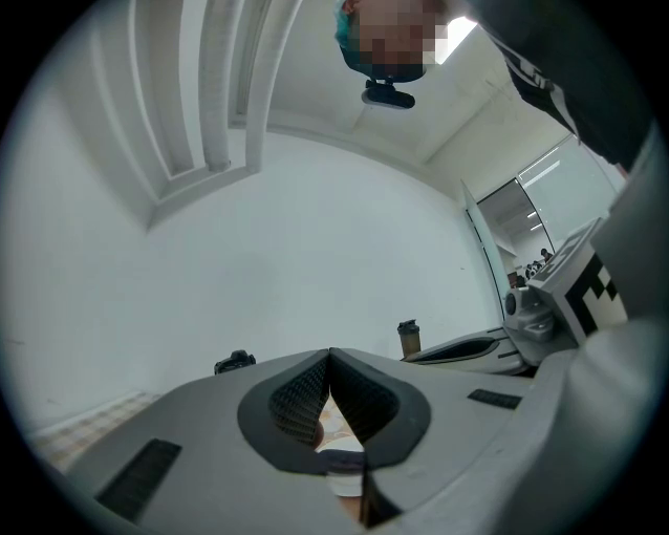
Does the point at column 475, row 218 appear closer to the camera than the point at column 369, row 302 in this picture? no
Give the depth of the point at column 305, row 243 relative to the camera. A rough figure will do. 30 in
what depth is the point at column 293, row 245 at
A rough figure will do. 29 in
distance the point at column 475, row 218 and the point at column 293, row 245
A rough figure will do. 100 in
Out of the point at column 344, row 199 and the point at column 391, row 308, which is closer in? the point at column 391, row 308
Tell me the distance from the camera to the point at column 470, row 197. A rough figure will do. 55 in
